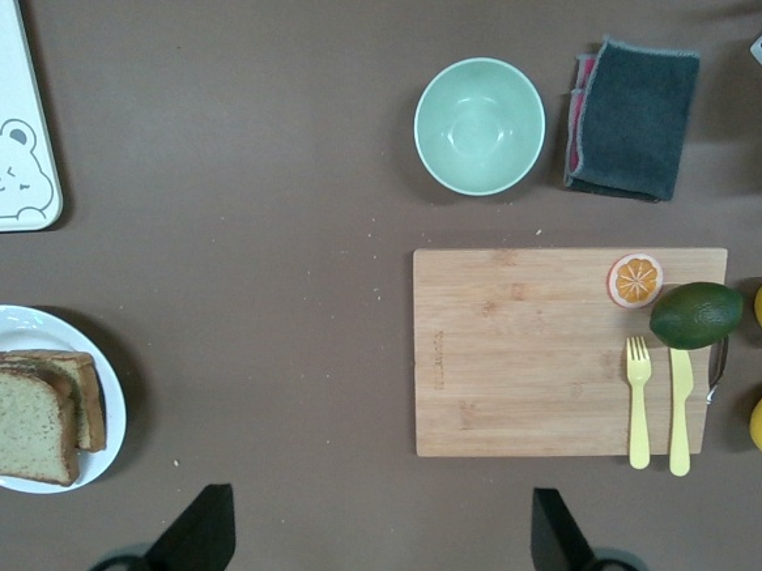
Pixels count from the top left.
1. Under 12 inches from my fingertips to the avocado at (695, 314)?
No
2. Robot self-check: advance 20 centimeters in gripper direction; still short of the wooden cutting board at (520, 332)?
Yes
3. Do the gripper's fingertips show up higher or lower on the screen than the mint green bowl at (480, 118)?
In the photo, the gripper's fingertips appear lower than the mint green bowl at (480, 118).
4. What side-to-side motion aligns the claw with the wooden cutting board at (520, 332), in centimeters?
Just about 12.2 centimeters right.
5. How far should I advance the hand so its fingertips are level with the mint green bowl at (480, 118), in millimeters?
360 millimeters forward.
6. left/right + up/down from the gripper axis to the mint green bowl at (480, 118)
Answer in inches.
It's 2.8 inches right and 8.4 inches up.
